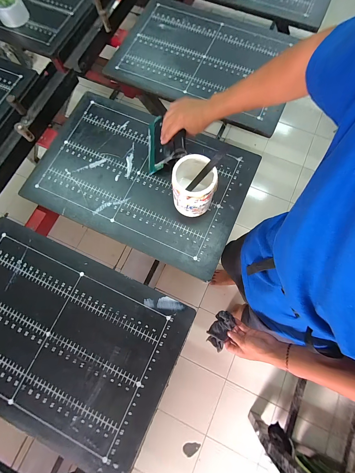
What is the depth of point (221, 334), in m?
0.54
